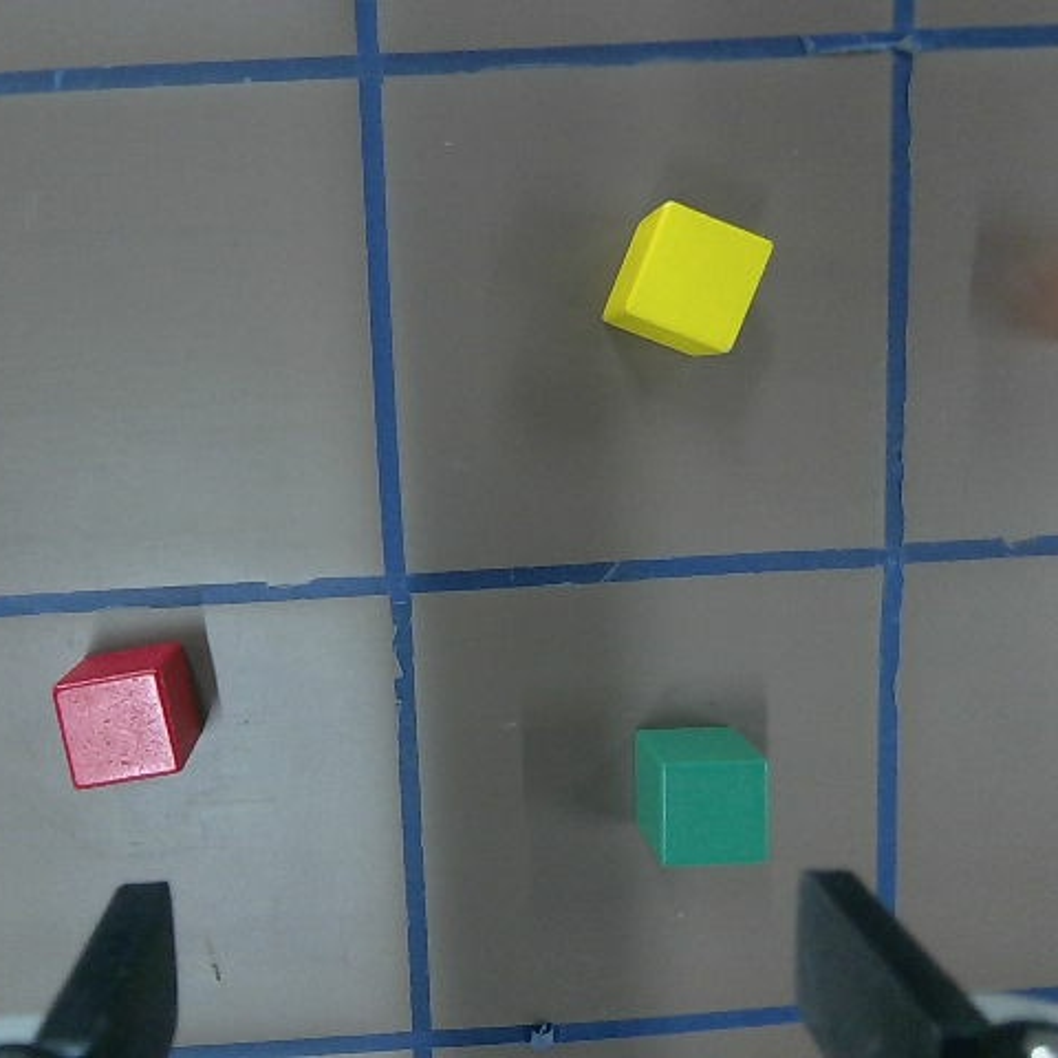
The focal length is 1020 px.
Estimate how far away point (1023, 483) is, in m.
0.50
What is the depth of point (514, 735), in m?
0.51
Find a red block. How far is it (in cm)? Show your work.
Pixel: (131, 710)
Edges: (62, 728), (196, 701)
Size in pixels = sqrt((196 - 62)^2 + (728 - 701)^2) = 137 px
Actual size ≈ 6.3 cm
Depth = focal length * actual size / size in pixels = 1020 * 6.3 / 137 = 46.9 cm
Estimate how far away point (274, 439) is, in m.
0.49
